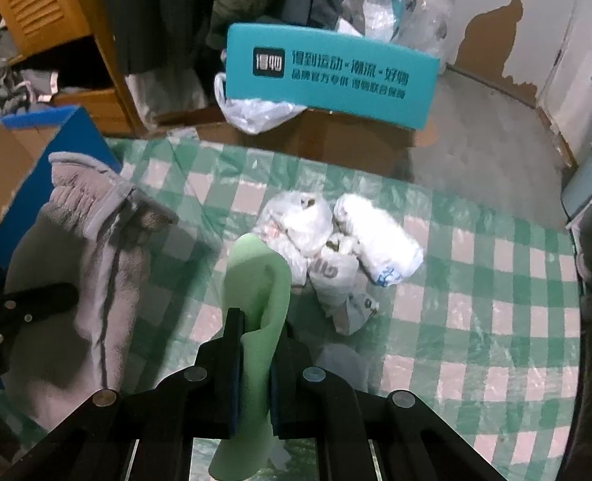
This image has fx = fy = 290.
the teal sign located at 331,73 observed depth ... 403 millimetres.
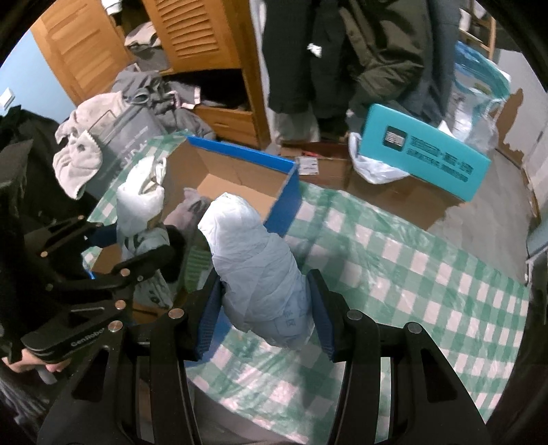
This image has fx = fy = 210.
the green checked tablecloth located at 428,274 observed depth ... 268 millimetres.
